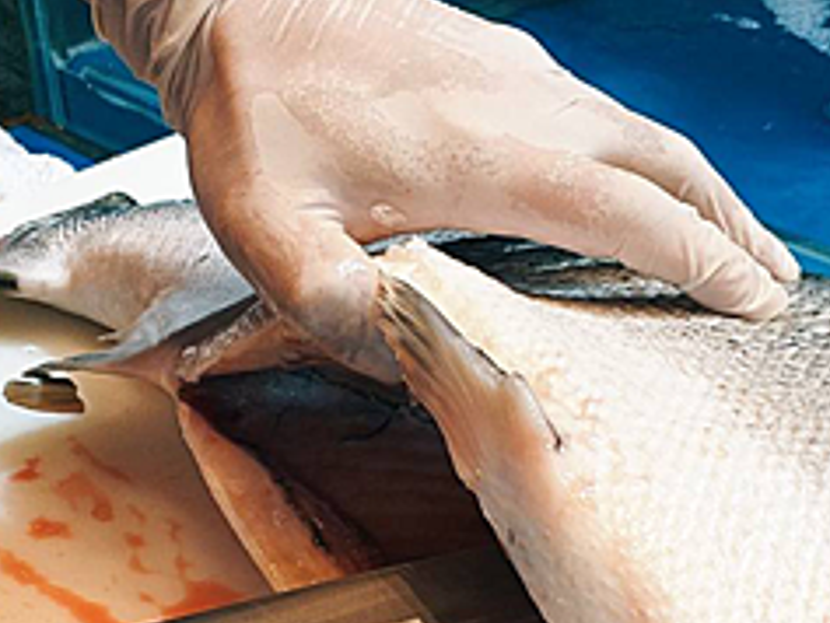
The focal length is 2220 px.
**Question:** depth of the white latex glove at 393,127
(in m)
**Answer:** approx. 0.632 metres

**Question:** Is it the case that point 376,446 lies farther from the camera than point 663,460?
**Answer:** yep

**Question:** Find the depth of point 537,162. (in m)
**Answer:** approx. 0.618 metres

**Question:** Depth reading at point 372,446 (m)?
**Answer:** approx. 0.658 metres

